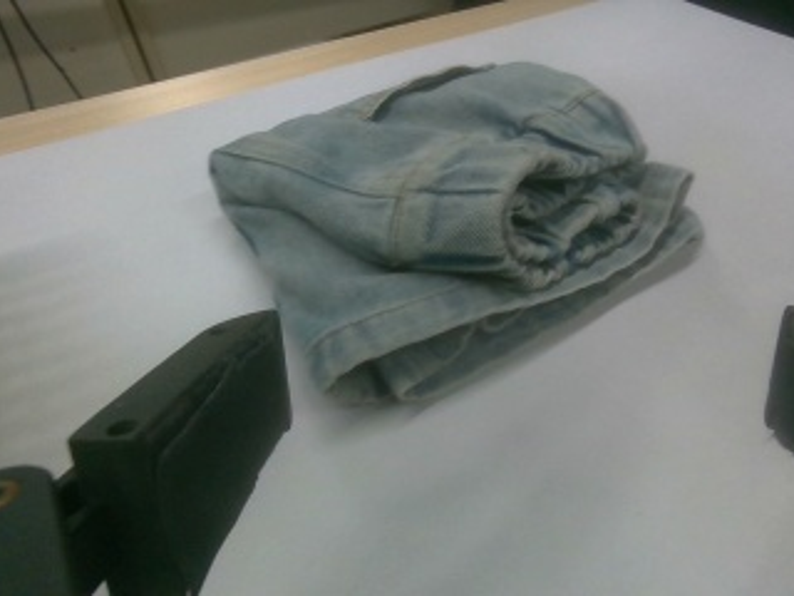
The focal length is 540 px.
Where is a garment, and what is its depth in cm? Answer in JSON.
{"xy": [450, 207], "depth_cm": 19.5}
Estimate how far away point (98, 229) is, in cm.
26.7
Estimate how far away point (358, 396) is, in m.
0.20
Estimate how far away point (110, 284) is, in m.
0.24
